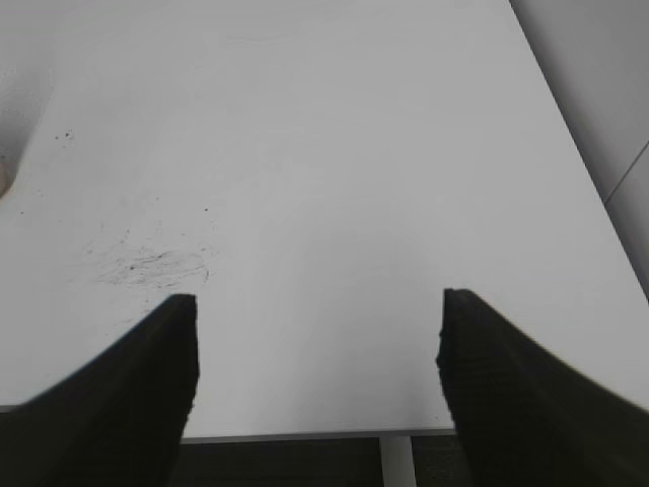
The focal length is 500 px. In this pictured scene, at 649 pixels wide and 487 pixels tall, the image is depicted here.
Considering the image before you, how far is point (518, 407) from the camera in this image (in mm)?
79

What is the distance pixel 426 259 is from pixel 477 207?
7.4 centimetres

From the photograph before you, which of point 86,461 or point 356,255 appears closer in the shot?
point 86,461

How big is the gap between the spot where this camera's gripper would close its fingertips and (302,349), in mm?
252

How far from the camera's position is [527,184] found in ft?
1.491

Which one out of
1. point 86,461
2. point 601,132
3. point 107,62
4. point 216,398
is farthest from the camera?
point 107,62

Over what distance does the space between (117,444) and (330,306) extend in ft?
1.020

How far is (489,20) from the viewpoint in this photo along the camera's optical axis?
602 millimetres

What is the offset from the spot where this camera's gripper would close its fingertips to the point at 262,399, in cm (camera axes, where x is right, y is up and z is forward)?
(-4.4, -9.5, 22.3)

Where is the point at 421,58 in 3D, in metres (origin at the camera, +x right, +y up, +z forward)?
(0.106, 0.187, 0.562)

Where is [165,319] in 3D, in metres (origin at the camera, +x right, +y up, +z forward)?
(-0.033, -0.019, 0.102)

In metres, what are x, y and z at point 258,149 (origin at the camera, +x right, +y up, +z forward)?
(-0.067, 0.072, 0.481)

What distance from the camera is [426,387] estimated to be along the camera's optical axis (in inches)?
13.72

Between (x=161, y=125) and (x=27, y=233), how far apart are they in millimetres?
158

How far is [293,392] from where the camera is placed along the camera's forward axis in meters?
0.347

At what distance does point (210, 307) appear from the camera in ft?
1.258

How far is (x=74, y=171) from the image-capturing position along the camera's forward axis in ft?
1.523

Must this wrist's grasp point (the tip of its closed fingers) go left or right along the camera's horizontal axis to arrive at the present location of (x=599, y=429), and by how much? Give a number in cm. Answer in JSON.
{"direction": "right", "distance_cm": 3.7}

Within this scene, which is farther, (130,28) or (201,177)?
(130,28)

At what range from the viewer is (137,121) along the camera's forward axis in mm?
504

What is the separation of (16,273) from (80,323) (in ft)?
0.250

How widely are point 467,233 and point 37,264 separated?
0.355m

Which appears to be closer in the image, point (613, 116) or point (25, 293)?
point (25, 293)

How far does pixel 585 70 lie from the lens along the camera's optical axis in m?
0.519

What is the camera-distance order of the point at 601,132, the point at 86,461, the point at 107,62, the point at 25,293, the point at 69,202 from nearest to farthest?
the point at 86,461 < the point at 25,293 < the point at 69,202 < the point at 601,132 < the point at 107,62

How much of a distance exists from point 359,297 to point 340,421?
93 millimetres

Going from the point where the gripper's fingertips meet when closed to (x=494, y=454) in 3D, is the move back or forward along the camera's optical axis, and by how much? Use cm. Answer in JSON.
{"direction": "back", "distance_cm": 3.1}
